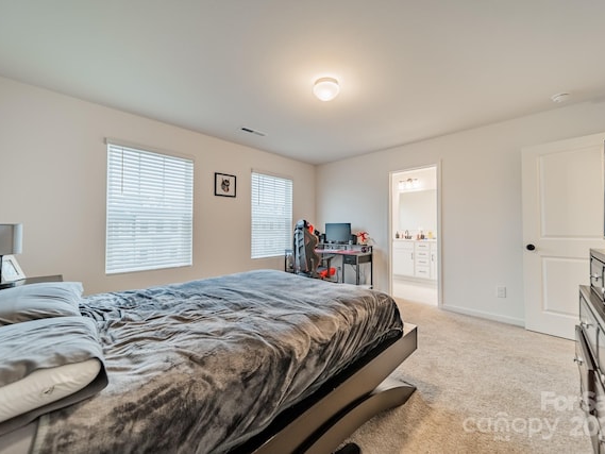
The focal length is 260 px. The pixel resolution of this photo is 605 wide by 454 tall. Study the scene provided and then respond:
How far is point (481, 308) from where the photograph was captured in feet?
10.7

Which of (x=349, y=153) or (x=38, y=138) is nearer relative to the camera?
(x=38, y=138)

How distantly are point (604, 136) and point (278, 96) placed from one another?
10.3 feet

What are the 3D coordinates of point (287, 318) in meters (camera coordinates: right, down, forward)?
(-0.08, 0.48, 1.36)

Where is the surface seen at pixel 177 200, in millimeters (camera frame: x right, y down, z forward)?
(-1646, -350, 3454)

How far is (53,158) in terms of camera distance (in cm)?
259

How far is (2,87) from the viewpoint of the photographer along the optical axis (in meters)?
2.36

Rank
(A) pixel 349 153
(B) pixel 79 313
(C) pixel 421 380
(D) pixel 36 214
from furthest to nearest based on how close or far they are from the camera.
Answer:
(A) pixel 349 153 > (D) pixel 36 214 > (C) pixel 421 380 > (B) pixel 79 313

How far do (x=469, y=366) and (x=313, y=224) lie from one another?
3614 mm

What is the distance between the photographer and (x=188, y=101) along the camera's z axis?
2.73 m

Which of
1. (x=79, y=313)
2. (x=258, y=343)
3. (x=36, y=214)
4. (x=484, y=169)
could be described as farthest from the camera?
(x=484, y=169)

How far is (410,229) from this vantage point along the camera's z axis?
20.3 feet

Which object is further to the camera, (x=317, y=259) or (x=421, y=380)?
(x=317, y=259)

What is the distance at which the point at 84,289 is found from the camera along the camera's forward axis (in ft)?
9.03

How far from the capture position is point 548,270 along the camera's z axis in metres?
2.67

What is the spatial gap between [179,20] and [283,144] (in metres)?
2.41

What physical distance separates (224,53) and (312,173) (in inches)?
134

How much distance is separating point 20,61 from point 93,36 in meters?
0.84

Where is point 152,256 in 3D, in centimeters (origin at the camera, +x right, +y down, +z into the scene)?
(-184, 37, 325)

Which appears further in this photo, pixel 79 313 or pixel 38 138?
pixel 38 138

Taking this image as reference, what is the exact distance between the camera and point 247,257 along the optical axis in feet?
13.8

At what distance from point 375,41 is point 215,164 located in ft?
8.90

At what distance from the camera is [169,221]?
3394 mm
